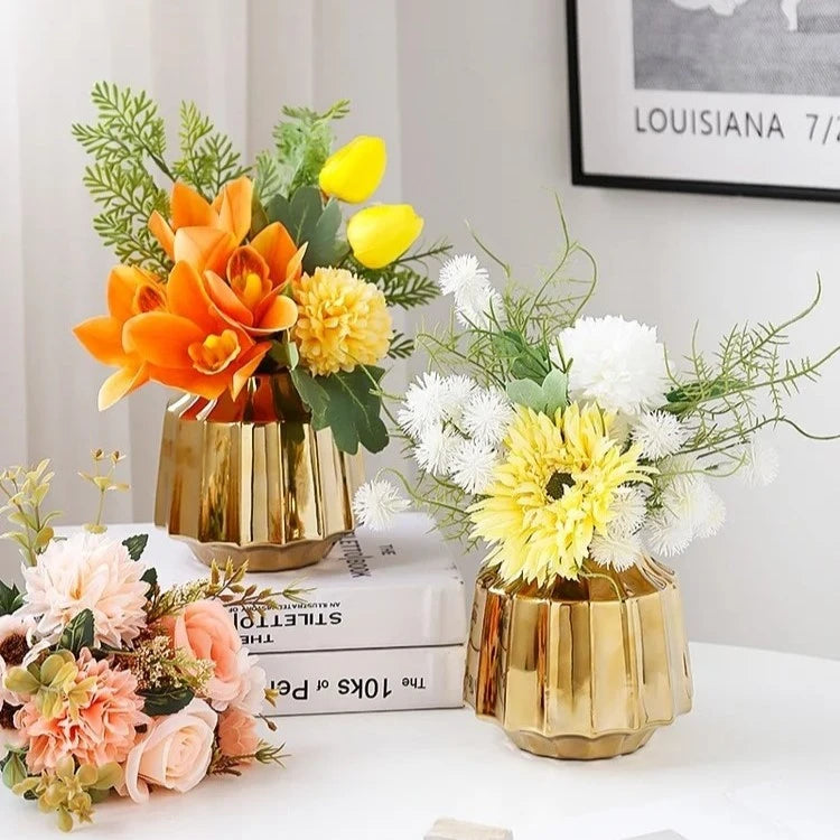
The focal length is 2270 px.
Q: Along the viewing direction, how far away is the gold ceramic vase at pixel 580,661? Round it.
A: roughly 1.3 m
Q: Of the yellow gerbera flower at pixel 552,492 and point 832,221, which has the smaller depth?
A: the yellow gerbera flower at pixel 552,492
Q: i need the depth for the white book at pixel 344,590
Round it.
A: roughly 1.4 m
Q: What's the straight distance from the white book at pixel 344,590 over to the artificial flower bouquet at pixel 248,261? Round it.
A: roughly 0.2 m
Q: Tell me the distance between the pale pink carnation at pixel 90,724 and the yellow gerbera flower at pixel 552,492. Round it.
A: roughly 0.3 m
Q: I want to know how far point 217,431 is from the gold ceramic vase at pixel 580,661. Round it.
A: roughly 0.3 m
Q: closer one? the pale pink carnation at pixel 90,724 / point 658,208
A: the pale pink carnation at pixel 90,724
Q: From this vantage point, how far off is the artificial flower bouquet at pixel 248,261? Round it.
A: roughly 1.4 m
